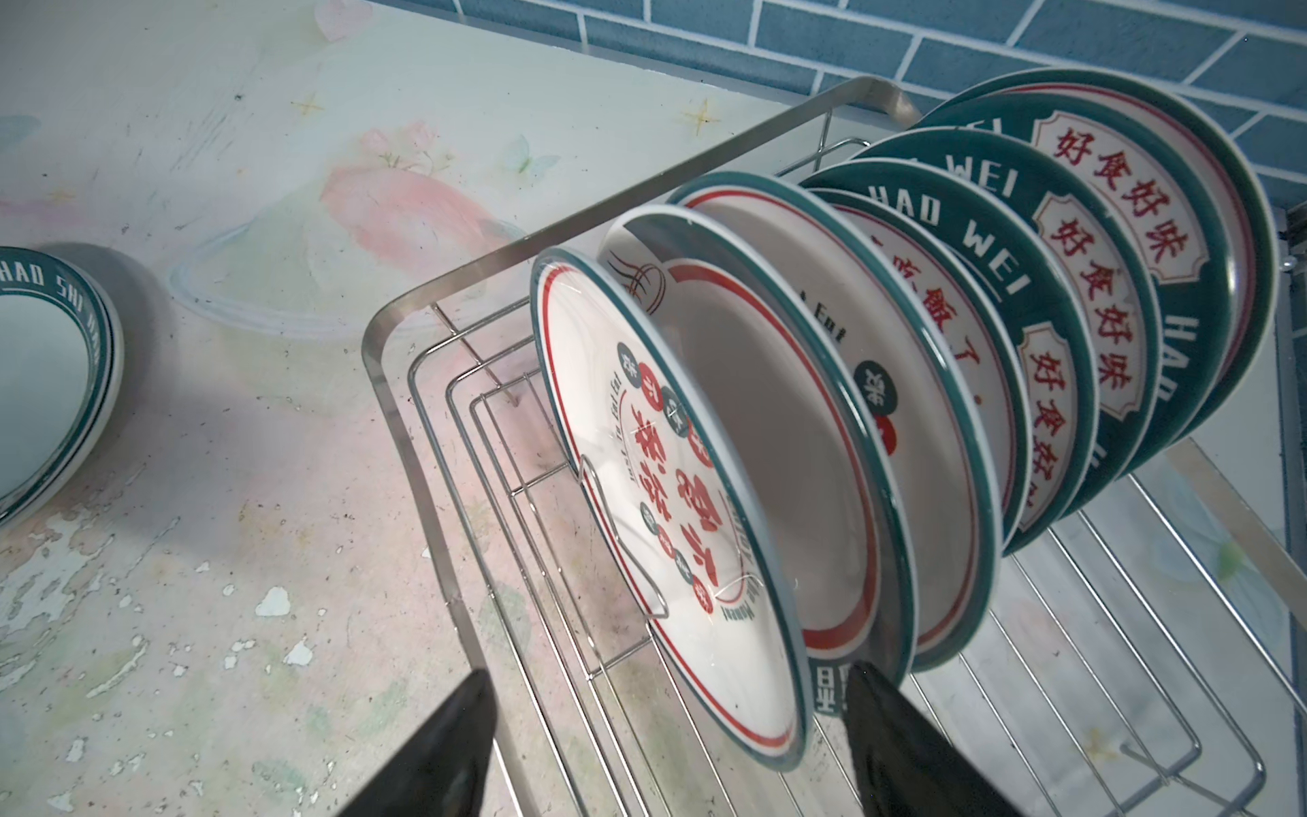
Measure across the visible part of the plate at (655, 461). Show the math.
True span ≈ 17.4 cm
Edge pixels: (558, 248), (793, 766)
Span in the image = sqrt((793 - 558)^2 + (766 - 248)^2) = 569 px
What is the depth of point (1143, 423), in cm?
16.4
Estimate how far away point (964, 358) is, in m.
0.150
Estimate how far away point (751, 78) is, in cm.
41.0
